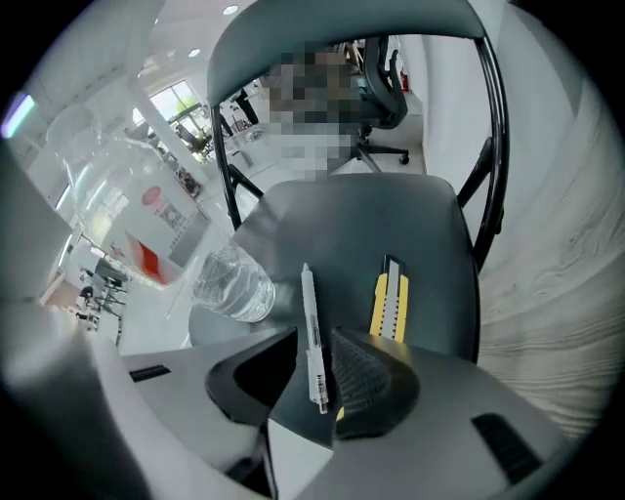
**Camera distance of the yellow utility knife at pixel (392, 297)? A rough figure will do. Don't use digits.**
Five inches.

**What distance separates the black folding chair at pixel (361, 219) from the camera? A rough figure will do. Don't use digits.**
Seven inches.

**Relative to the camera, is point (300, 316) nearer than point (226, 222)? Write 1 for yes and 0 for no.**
1

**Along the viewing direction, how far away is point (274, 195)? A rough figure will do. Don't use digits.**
Twelve inches.

